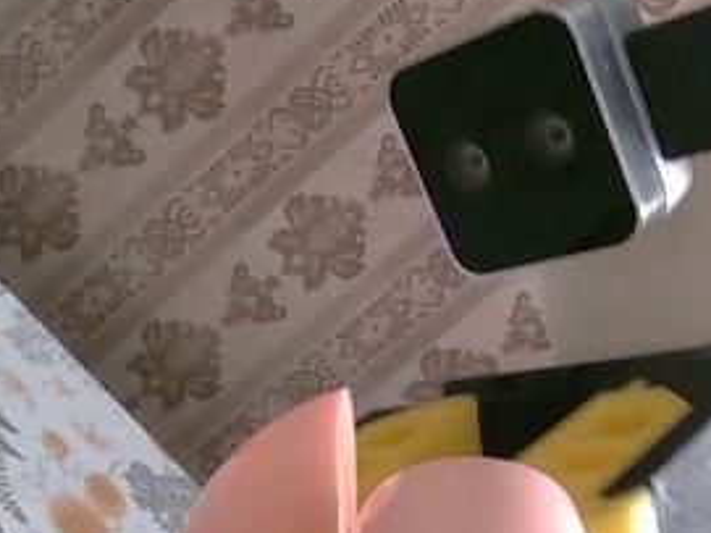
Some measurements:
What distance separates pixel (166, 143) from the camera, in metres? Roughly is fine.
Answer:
0.70
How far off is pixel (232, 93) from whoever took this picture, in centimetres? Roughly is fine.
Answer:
69
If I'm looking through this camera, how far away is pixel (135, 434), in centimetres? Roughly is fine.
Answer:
66
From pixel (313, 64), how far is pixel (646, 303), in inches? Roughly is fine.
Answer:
20
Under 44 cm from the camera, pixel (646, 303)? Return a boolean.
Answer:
True
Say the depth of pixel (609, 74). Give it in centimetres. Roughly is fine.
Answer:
16
